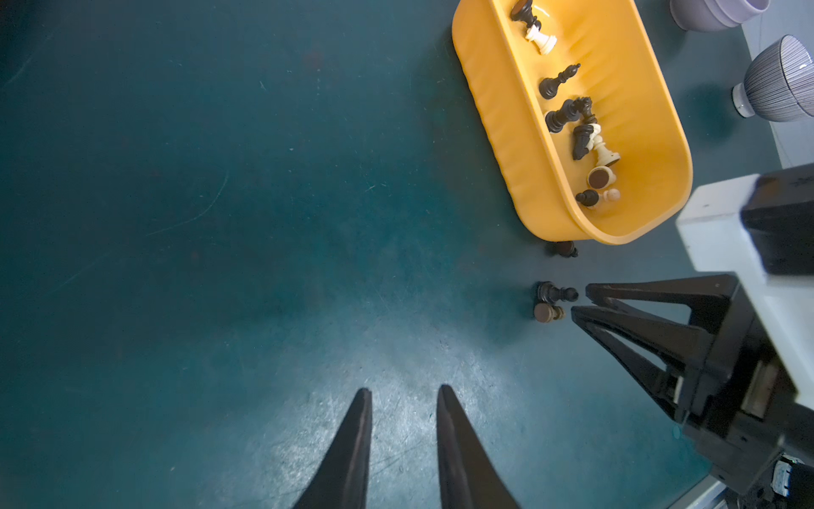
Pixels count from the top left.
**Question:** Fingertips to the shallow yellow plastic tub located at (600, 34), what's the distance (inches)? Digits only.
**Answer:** 14

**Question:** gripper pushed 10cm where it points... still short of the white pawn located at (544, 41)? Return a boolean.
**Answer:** true

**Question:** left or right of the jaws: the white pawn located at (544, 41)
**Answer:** right

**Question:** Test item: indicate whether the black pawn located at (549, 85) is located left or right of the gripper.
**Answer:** right

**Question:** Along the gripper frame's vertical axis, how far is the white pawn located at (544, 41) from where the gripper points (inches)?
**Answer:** 5 up

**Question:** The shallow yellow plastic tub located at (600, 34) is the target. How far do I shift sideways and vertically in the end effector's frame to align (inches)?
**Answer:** 8 to the right, 5 up

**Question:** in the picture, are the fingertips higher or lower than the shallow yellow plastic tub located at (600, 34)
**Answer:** lower

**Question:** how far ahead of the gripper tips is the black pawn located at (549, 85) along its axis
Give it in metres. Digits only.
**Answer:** 0.25

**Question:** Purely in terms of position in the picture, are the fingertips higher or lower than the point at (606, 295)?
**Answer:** lower

